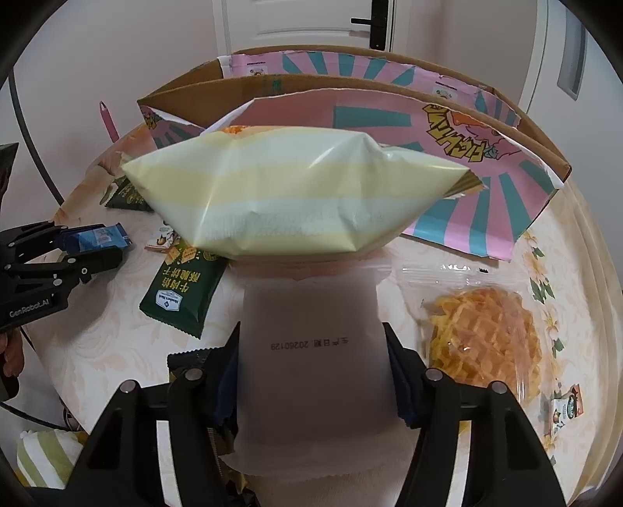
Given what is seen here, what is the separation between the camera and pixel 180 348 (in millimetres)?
118

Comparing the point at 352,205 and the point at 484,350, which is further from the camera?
the point at 484,350

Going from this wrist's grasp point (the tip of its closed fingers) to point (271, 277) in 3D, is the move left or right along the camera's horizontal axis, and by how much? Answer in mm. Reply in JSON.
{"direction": "left", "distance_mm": 19}

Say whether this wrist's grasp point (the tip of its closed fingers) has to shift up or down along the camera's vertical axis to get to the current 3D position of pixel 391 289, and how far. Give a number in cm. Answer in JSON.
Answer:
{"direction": "up", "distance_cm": 2.3}

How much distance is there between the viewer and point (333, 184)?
0.223ft

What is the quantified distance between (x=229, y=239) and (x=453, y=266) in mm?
148

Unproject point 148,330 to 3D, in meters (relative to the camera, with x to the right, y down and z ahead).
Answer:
(-0.104, 0.041, 0.123)

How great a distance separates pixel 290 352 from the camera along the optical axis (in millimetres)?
88

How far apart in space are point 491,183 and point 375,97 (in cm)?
8.4

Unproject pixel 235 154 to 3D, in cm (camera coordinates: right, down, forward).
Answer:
(-2.5, -3.6, 6.9)

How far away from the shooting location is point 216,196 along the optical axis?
70mm

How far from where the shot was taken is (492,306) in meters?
0.10

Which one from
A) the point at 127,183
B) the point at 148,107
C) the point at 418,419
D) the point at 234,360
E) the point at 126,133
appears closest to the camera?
the point at 418,419

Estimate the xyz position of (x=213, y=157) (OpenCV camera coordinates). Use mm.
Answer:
(-32, -36, 68)

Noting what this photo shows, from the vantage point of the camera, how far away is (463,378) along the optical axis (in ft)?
0.29

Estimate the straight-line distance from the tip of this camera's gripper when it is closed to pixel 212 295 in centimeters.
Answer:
6.5

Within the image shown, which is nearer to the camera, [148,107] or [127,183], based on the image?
[148,107]

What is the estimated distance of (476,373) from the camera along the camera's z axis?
8.6 cm

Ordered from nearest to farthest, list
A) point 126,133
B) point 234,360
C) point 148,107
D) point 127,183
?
point 234,360 → point 148,107 → point 127,183 → point 126,133

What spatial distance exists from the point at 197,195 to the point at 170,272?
3.65 inches

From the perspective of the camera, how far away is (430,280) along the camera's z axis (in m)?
0.14

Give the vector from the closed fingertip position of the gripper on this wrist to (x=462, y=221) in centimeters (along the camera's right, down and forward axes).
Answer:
(10.2, -6.7, 0.9)

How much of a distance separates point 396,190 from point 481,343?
9.1 centimetres

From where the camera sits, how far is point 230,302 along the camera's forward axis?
136 mm

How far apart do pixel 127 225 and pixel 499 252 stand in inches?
12.66

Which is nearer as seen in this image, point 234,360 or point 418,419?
point 418,419

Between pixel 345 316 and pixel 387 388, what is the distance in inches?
1.34
